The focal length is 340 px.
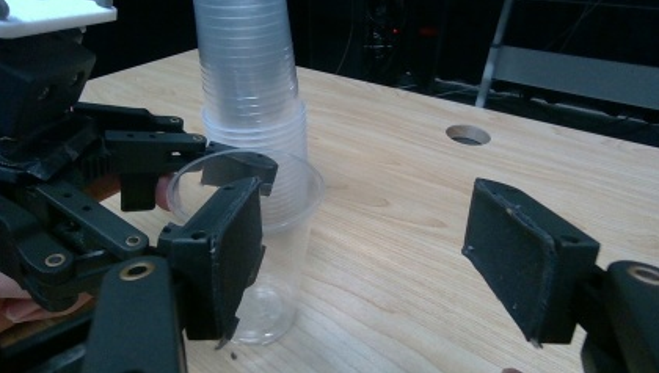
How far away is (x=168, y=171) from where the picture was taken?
182 millimetres

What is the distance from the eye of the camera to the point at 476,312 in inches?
8.39

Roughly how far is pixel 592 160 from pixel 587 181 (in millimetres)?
45

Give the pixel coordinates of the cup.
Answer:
(265, 234)

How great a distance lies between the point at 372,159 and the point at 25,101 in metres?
0.276

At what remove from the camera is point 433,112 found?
1.467ft

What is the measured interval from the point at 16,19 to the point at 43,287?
0.096m

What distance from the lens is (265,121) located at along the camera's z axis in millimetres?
210

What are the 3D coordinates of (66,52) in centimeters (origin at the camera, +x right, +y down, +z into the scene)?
(-11.5, -5.9, 14.8)

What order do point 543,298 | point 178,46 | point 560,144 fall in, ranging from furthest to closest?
point 178,46 > point 560,144 > point 543,298

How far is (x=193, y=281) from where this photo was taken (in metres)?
0.069

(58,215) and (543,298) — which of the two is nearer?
(543,298)

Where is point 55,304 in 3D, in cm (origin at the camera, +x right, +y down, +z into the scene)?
(-10.1, 4.4, 12.6)

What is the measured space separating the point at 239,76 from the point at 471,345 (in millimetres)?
205

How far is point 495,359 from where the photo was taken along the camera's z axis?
190mm

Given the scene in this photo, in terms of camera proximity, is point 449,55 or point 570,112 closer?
point 570,112

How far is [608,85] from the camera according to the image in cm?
131.8

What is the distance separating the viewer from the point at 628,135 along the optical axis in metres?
1.609
